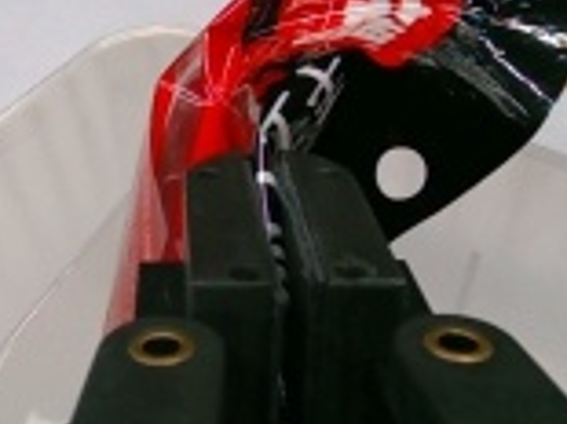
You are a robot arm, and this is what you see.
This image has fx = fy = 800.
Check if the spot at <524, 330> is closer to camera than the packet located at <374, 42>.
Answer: no
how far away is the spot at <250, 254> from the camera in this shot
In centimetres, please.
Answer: The spot at <250, 254> sits about 8.3 cm away.
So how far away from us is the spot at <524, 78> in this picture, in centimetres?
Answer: Somewhere near 11.6 cm.
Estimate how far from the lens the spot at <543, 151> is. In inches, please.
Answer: Roughly 8.0 in from the viewpoint.
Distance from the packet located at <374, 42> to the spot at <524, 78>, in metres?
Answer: Straight line: 0.022 m.
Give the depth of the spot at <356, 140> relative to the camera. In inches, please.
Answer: It's roughly 5.0 in from the lens.
